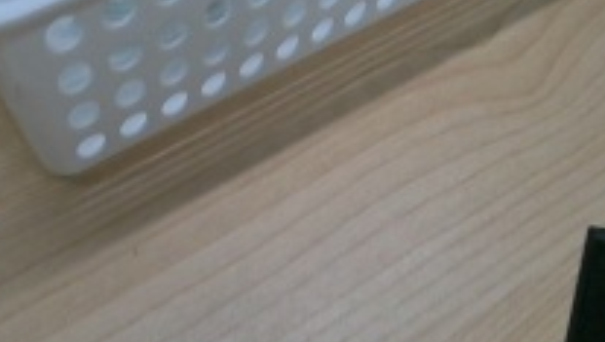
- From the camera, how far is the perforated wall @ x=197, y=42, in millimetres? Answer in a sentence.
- I'd say 171 millimetres.
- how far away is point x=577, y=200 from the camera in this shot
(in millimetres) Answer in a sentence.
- I'd say 209 millimetres.
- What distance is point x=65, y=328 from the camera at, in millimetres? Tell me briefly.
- Depth: 162 millimetres.
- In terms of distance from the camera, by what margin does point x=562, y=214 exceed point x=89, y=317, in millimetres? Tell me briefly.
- Close to 40 millimetres.
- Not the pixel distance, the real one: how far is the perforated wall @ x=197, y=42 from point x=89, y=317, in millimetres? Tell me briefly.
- Looks like 80 millimetres.
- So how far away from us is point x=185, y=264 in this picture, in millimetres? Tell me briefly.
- Approximately 178 millimetres.
